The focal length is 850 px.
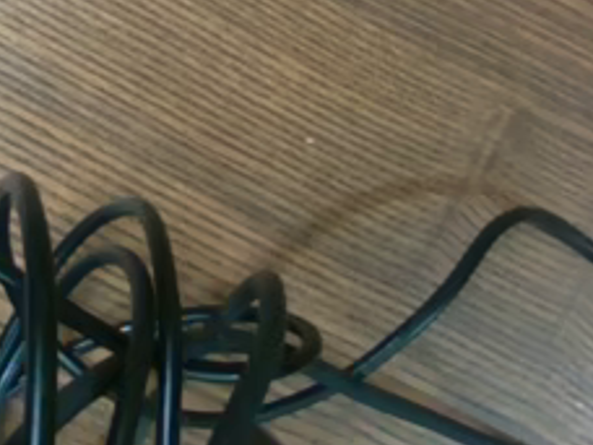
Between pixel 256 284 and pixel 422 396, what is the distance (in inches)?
2.15

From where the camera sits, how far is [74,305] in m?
0.177

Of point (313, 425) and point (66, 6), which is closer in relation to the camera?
point (66, 6)

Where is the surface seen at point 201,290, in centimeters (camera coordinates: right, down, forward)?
(-2.2, 1.5, 18.9)

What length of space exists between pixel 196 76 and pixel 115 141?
0.90 inches

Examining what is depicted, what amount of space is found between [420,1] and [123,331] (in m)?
0.099

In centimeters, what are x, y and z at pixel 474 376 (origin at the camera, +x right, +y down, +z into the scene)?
(3.9, 3.5, 20.9)

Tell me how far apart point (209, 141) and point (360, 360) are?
0.197 feet

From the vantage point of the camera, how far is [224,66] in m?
0.186

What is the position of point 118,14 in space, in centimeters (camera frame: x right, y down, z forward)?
(-3.9, -4.5, 17.9)

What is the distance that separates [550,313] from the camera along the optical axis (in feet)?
0.700

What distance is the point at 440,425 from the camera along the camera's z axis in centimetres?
20.6

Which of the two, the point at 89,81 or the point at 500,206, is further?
the point at 500,206

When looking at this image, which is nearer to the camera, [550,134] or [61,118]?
[61,118]

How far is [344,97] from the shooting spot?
7.67 inches

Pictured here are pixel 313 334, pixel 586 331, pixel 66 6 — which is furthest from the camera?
pixel 586 331

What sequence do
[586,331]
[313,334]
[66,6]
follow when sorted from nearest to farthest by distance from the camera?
1. [66,6]
2. [313,334]
3. [586,331]

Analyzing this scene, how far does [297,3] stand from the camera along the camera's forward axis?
0.623 feet

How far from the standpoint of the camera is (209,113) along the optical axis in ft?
0.611

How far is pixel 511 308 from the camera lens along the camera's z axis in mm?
210

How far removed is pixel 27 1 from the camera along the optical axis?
0.566ft

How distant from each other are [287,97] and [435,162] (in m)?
0.037

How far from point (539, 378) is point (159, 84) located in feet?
0.364
